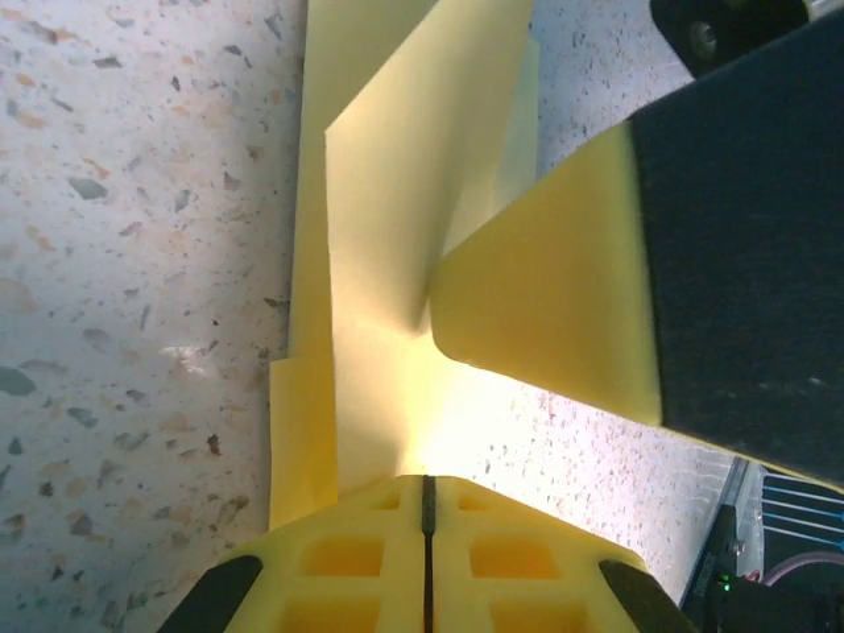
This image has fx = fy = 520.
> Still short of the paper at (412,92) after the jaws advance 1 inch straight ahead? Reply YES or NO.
YES
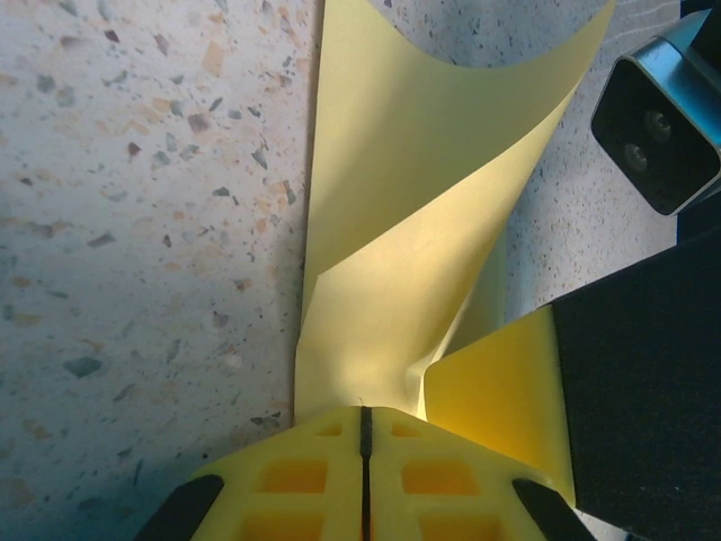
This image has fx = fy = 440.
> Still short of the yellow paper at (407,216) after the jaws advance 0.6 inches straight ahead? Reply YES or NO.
YES
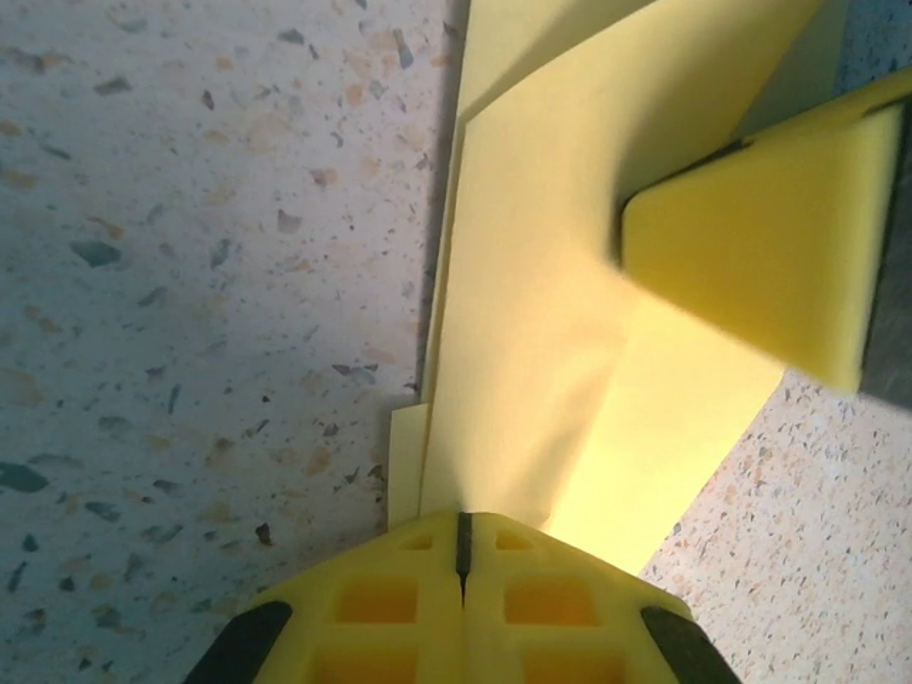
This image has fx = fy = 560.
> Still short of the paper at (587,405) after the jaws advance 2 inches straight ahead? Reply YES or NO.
NO
